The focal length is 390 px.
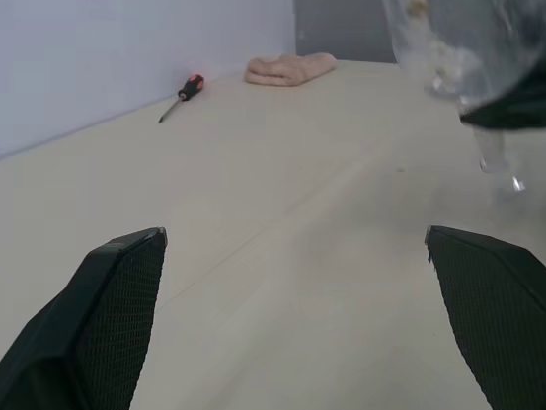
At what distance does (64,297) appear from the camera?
0.065 metres

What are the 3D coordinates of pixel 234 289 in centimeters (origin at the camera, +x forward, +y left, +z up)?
(24.3, 2.4, -5.3)

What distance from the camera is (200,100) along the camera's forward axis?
60.9 cm

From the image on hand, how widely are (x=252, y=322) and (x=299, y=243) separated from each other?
76mm

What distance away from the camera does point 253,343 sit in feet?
0.681

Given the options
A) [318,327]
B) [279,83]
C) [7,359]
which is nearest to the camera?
[7,359]

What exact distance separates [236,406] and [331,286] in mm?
92

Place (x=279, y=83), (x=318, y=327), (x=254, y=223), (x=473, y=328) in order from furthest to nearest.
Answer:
(x=279, y=83)
(x=254, y=223)
(x=318, y=327)
(x=473, y=328)

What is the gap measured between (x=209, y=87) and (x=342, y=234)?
18.76 inches

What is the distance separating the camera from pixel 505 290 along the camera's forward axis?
0.072m

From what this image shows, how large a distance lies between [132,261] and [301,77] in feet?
2.008

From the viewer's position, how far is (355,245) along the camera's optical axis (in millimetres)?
270

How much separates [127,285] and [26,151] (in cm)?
50.3

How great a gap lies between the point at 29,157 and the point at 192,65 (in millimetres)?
311

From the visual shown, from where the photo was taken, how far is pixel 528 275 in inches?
2.73

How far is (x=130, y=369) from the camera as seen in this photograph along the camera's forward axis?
0.075 meters

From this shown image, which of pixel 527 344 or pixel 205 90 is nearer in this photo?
pixel 527 344

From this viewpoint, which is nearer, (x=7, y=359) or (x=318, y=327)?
(x=7, y=359)

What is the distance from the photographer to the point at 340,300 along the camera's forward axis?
229mm

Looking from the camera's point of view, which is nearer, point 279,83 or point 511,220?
point 511,220

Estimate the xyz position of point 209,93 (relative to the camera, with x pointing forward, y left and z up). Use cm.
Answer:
(63.8, 10.4, 18.4)

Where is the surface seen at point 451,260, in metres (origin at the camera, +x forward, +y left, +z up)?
(0.091, -0.041, -0.013)

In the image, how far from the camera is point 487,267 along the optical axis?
3.03 inches
